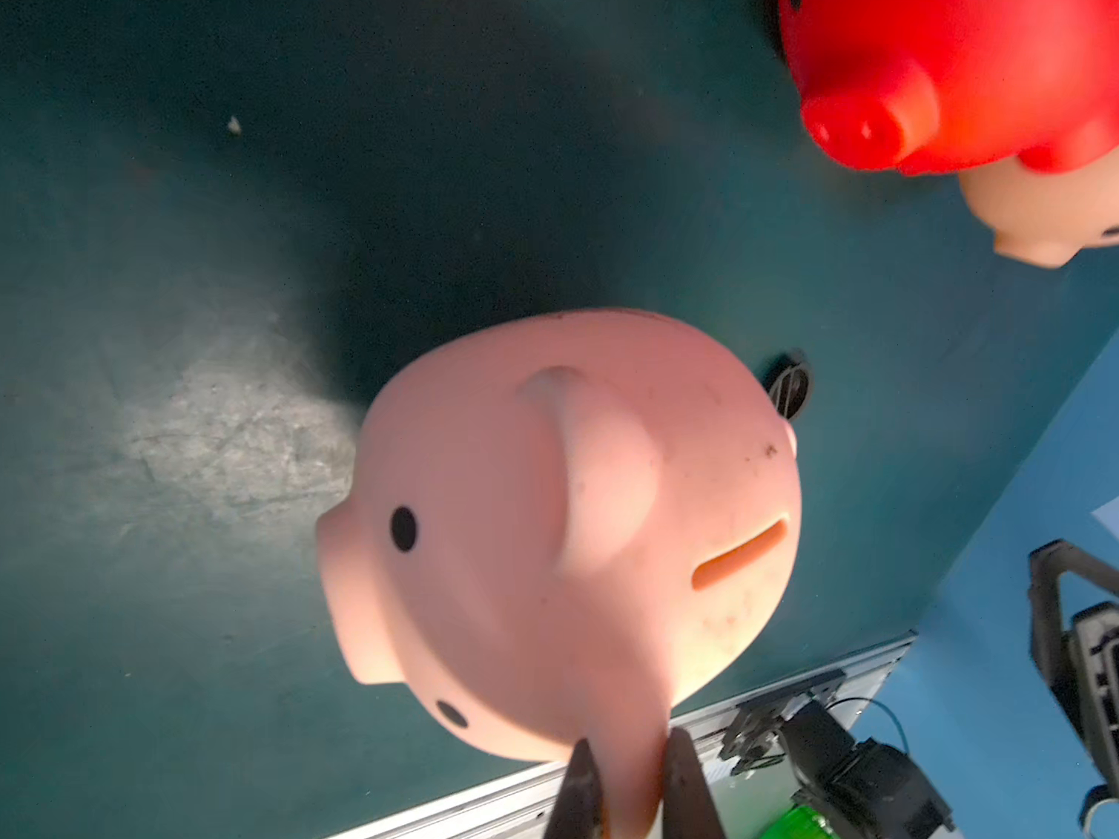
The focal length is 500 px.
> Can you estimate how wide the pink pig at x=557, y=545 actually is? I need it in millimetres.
95 mm.
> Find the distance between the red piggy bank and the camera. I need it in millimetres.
117 mm.
